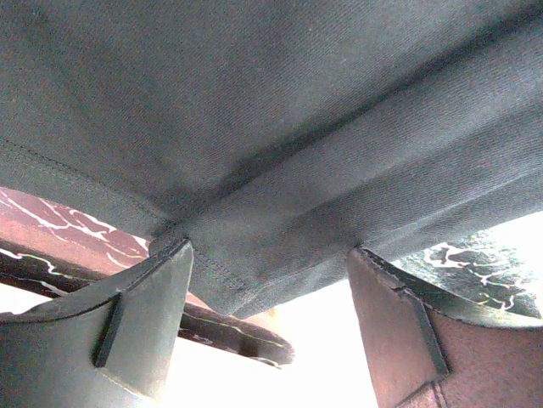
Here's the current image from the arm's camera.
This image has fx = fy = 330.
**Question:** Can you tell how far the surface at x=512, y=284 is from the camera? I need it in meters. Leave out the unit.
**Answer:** 0.187

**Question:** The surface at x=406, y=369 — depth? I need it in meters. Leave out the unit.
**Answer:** 0.084

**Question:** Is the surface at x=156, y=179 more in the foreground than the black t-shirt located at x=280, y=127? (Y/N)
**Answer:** N

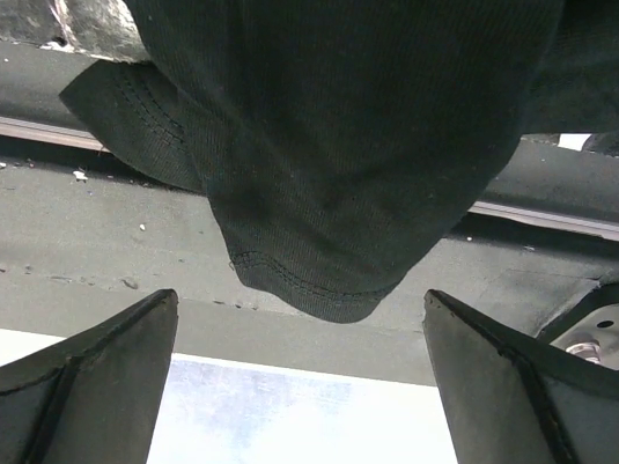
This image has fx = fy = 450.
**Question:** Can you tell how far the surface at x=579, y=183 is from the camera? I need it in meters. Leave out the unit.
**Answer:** 0.151

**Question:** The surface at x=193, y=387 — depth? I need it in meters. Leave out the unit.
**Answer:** 0.273

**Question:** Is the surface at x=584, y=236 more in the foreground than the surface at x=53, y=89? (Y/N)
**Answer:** N

